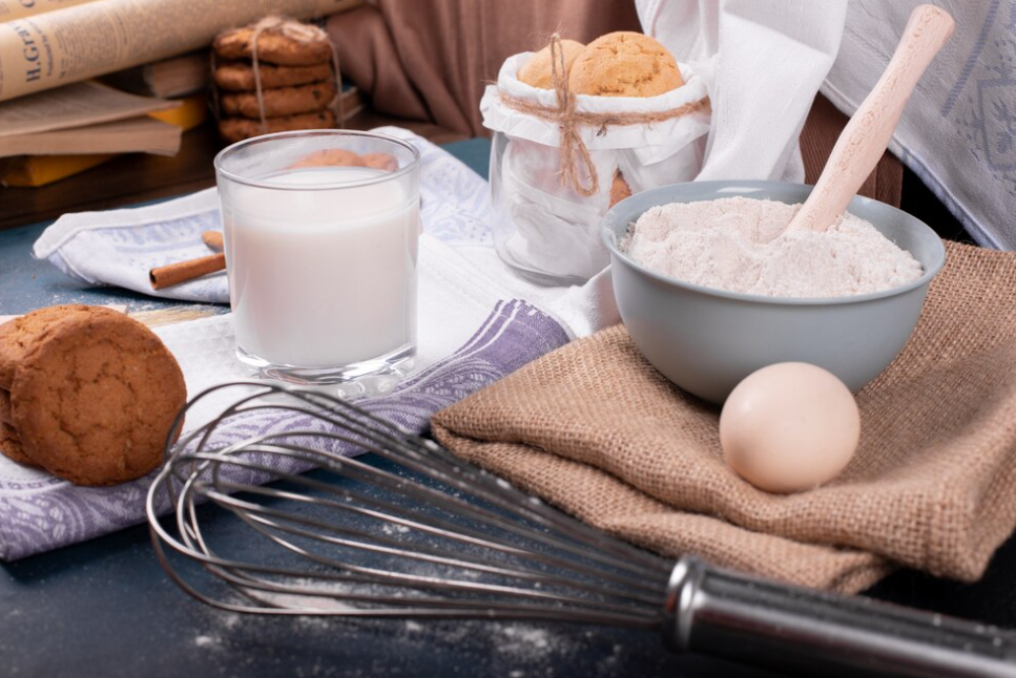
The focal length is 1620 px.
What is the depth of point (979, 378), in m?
0.616
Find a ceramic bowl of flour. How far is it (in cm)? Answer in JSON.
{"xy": [754, 320], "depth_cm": 58.4}
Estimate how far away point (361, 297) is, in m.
0.635
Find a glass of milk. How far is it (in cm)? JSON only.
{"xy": [323, 252], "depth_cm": 62.2}
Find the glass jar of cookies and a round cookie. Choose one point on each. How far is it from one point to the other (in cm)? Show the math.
Glass jar of cookies: at (585, 145), depth: about 69.7 cm
Round cookie: at (97, 400), depth: about 57.6 cm
Difference in the image plane: about 20.8 cm
Depth difference = 69.7 - 57.6 = 12.1 cm
Total distance = sqrt(difference in the image plane^2 + depth difference^2) = sqrt(20.8^2 + 12.1^2) = 24.1 cm
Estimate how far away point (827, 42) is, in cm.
69.8
